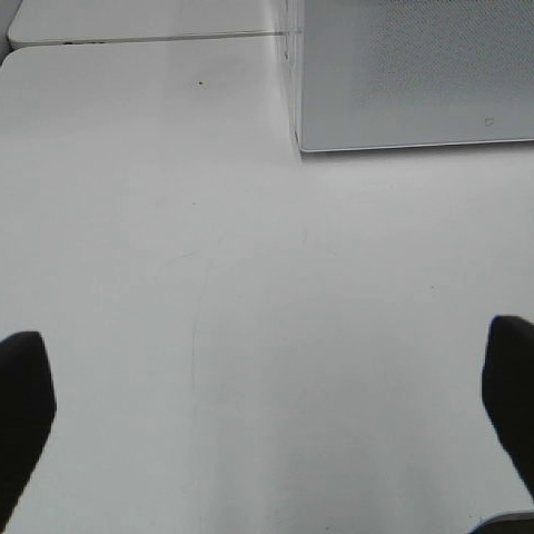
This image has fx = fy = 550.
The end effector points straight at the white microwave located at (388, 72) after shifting 10.7cm to the right and 4.1cm up.
